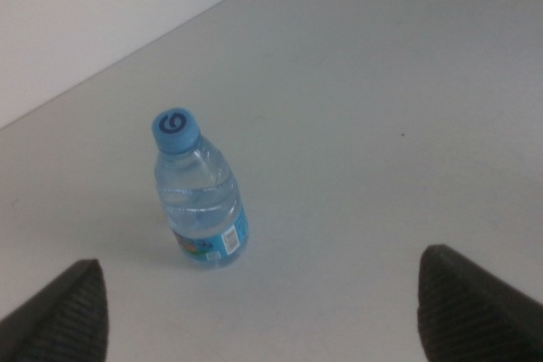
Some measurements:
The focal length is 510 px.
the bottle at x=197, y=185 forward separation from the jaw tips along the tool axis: 242mm.
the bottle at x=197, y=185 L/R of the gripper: Left.
